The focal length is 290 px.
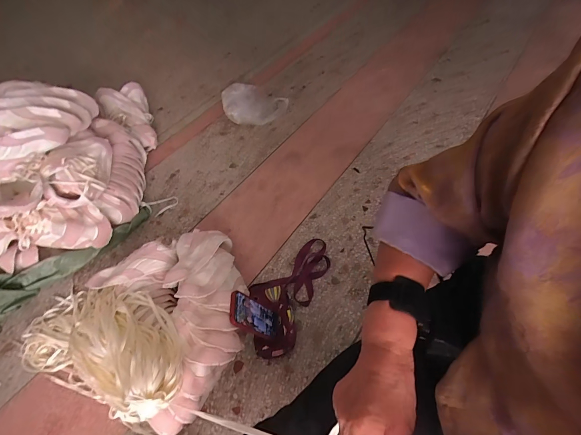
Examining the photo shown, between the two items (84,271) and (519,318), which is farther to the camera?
(84,271)

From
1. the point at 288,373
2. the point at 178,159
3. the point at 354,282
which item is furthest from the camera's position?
the point at 178,159

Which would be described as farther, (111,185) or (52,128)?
(111,185)

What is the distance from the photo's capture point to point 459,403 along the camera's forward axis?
0.30 metres

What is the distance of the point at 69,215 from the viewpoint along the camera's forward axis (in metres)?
0.83

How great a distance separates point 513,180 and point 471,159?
7.5cm

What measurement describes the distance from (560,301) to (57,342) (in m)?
1.03

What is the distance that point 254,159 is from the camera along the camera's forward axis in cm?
117.2

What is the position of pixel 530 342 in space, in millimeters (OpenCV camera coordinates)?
(171, 89, 207)

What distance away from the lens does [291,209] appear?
1.04m

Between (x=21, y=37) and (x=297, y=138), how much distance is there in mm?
1508

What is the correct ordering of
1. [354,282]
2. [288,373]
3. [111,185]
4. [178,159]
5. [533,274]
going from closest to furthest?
1. [533,274]
2. [288,373]
3. [354,282]
4. [111,185]
5. [178,159]

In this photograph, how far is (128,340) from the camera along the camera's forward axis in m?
0.58

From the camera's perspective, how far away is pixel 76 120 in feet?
2.58

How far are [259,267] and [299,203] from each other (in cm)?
28.6

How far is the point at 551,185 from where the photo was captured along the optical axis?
6.71 inches

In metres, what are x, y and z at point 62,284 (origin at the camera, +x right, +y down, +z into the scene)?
(-0.689, 0.204, 0.879)

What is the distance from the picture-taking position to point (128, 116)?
1.15m

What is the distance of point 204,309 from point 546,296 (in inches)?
24.11

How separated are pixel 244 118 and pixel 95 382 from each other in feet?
3.44

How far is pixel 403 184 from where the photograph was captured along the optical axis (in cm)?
32.9

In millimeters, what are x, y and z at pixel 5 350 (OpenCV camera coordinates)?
(-773, 362, 787)
